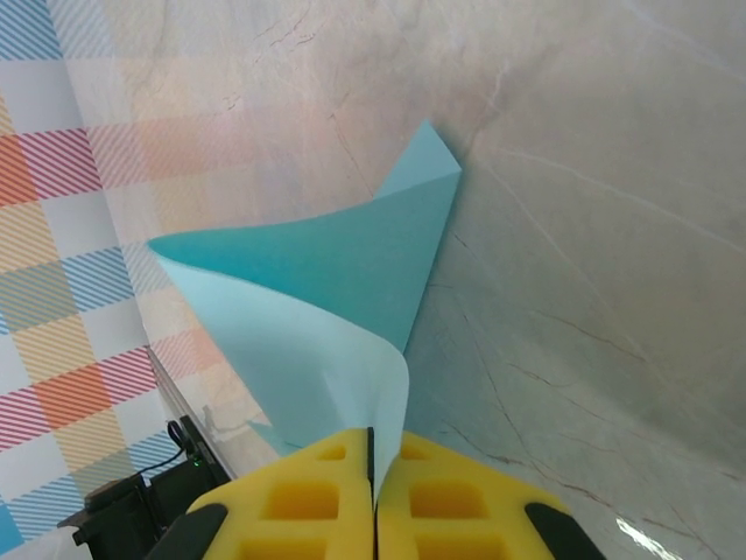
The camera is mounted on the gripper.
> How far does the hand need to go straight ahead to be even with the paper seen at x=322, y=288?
about 30 millimetres
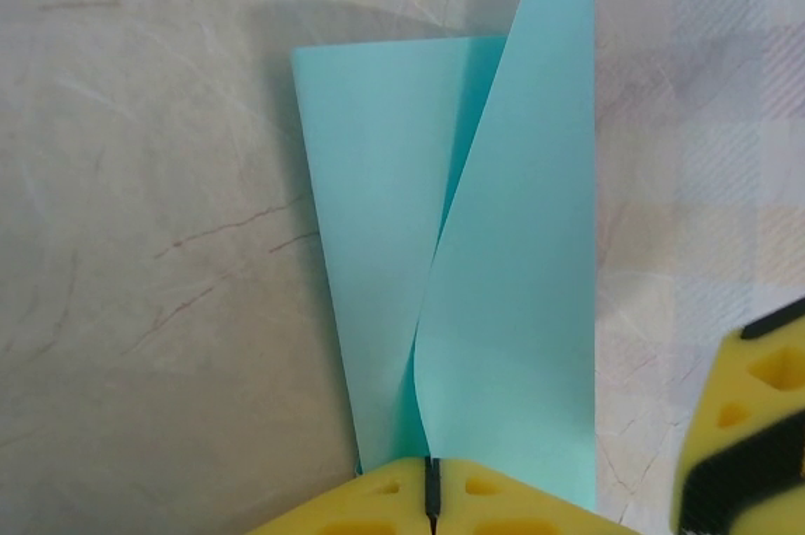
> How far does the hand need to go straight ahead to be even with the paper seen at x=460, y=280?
about 18 millimetres
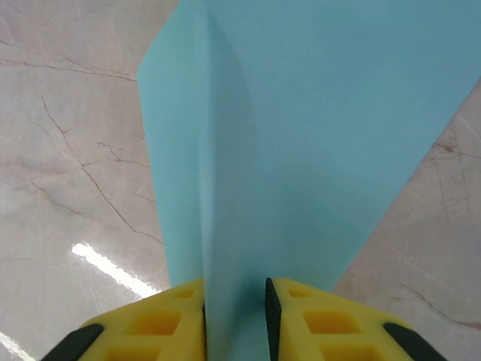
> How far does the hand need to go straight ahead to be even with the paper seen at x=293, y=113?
about 27 millimetres
